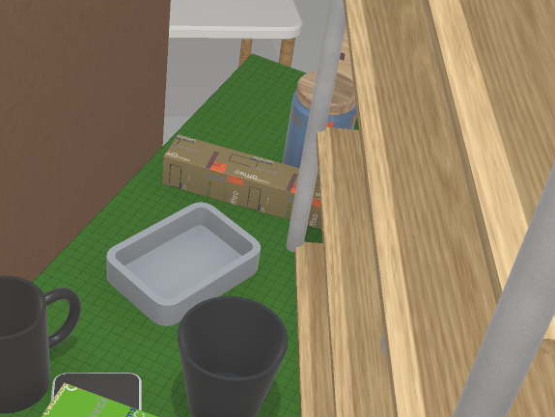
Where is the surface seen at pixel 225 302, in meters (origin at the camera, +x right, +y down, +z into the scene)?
(-0.044, 0.079, 0.805)

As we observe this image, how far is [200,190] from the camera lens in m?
1.023

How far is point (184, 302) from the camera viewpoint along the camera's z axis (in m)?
0.878

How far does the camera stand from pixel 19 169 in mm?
1069

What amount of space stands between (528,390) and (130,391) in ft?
1.376

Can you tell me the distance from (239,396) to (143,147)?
0.666 meters

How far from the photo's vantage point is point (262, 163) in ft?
3.337

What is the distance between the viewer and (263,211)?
3.335 ft

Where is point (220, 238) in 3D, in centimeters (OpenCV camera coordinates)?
(-5.8, 3.1, 97.5)

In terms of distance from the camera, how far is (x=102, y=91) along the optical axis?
1185 millimetres

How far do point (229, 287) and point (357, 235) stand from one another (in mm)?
191

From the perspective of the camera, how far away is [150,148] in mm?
1387

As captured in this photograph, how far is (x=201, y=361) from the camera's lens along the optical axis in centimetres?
82.7

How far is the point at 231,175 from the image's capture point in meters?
0.998

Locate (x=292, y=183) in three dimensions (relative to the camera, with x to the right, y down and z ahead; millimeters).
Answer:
(16, -26, 998)
